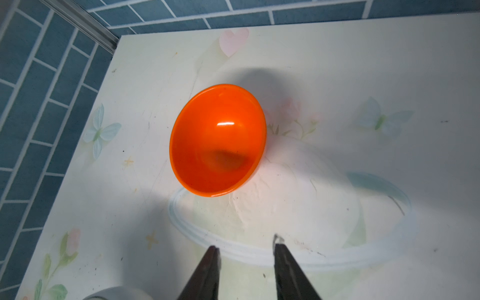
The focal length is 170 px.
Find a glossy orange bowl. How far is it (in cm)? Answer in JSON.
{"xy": [219, 131], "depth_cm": 22.3}
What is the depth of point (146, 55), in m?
0.347
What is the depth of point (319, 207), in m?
0.177
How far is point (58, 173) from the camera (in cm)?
40.2
